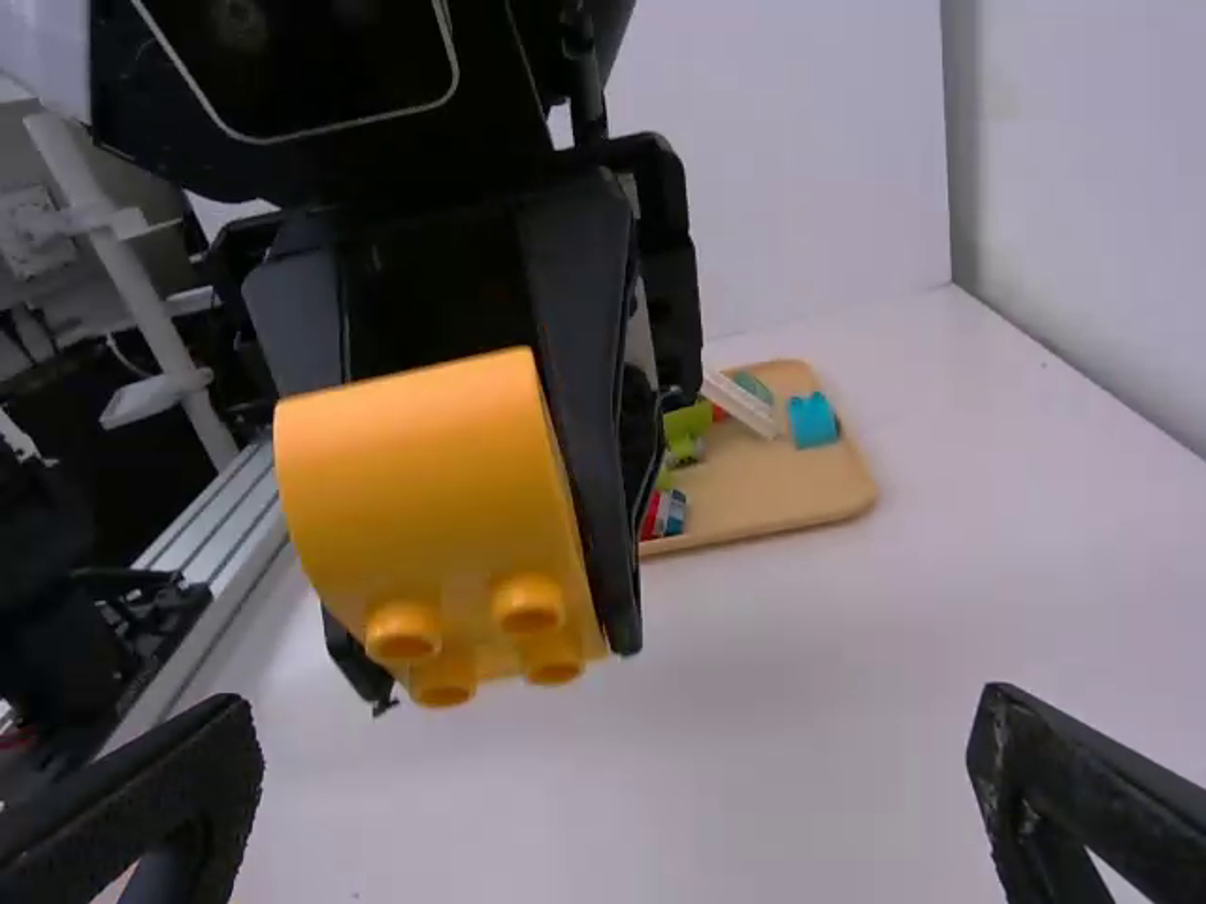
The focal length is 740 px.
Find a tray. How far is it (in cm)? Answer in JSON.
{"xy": [811, 494], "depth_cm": 52.8}
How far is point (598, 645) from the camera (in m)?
0.109
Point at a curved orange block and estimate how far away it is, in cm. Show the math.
Location: (424, 481)
Endpoints: (302, 567), (574, 507)
Span in the image = sqrt((574 - 302)^2 + (567 - 507)^2) = 279 px
True span: about 3.4 cm
Distance = focal length * true span / span in the image = 740 * 3.4 / 279 = 9.0 cm
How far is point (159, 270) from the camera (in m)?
1.390
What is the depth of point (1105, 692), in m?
0.337
